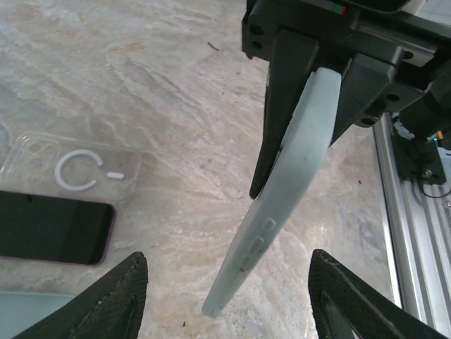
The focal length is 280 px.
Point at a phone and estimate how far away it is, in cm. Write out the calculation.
Location: (51, 229)
Edges: (51, 260), (58, 197)
Size in the image = sqrt((58 - 51)^2 + (260 - 197)^2) = 63 px
True size: about 6.9 cm
Depth = focal length * true size / size in the image = 280 * 6.9 / 63 = 30.7 cm
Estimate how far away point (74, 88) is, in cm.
39.9
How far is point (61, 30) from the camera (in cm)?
44.8
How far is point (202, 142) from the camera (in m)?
0.39
